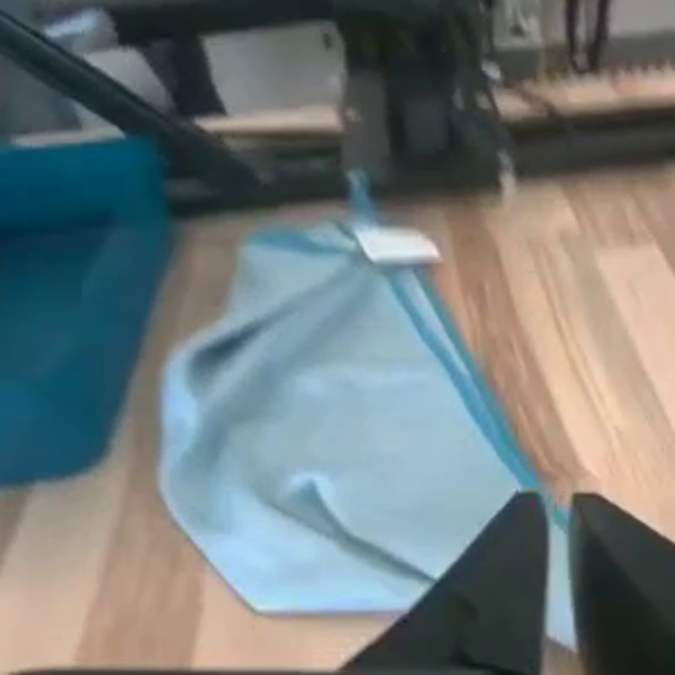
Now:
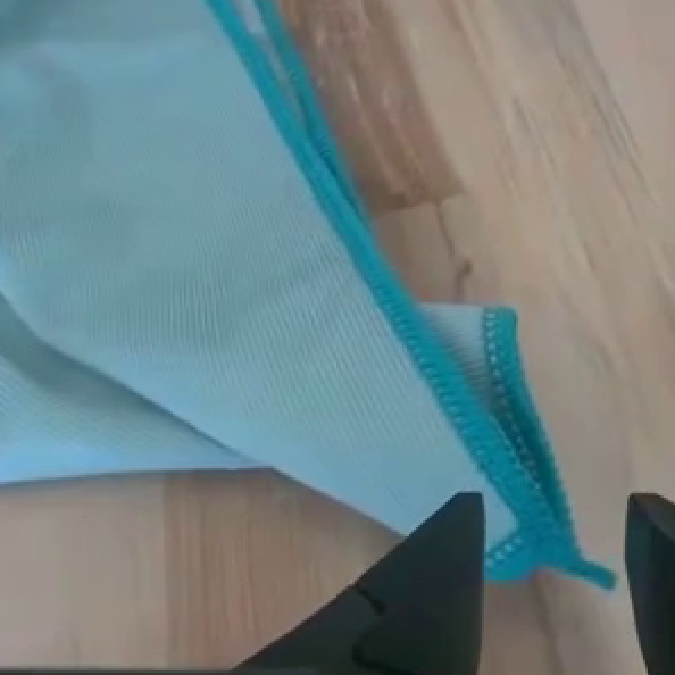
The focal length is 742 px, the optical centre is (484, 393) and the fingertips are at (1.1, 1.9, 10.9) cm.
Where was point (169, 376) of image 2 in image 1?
[432, 556]
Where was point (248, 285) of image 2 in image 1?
[467, 508]
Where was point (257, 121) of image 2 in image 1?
[470, 425]
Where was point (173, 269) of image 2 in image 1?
[424, 499]
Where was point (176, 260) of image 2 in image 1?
[425, 494]
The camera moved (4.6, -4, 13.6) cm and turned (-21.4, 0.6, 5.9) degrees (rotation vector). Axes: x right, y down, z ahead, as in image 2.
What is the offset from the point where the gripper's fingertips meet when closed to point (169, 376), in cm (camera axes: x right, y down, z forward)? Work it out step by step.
Match in image 1: (432, 556)
Lens distortion: small
Without the rotation = (432, 556) rotated by (21.4, -0.6, -5.9) degrees = (427, 281)
Shift in x = 427 − 169 = 258 px
Pixels from centre = 427 − 484 = -57 px
Depth = (focal length × move right − pixels from centre × move ahead) / shift = (742 × 4.6 − (-57) × 13.6) / 258 = (3413.2 − (-775.2)) / 258 = 4188.4 / 258 = 16.2 cm
Right of the camera = (x − centre x) × depth / focal length = (169 − 484) × 16.2 / 742 = -6.9 cm
Down from the camera = (y − centre y) × depth / focal length = (376 − 393) × 16.2 / 742 = -0.4 cm
From the fingertips = (right, down, depth) − fingertips = (-6.9, -0.4, 16.2) − (1.1, 1.9, 10.9) = (-8.0, -2.3, 5.3) cm
Would closing now pinch that exact spot? no
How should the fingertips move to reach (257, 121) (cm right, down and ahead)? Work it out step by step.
Match in image 1: (470, 425)
Lens distortion: small
Without the rotation = (470, 425) rotated by (21.4, -0.6, -5.9) degrees = (450, 141)
Shift in x = 450 − 257 = 193 px
Pixels from centre = 450 − 484 = -34 px
Depth = (focal length × move right − pixels from centre × move ahead) / shift = (742 × 4.6 − (-34) × 13.6) / 193 = (3413.2 − (-462.4)) / 193 = 3875.6 / 193 = 20.1 cm
Right of the camera = (x − centre x) × depth / focal length = (257 − 484) × 20.1 / 742 = -6.1 cm
Down from the camera = (y − centre y) × depth / focal length = (121 − 393) × 20.1 / 742 = -7.4 cm
From the fingertips = (right, down, depth) − fingertips = (-6.1, -7.4, 20.1) − (1.1, 1.9, 10.9) = (-7.2, -9.3, 9.2) cm
Would closing now pinch that exact spot? no
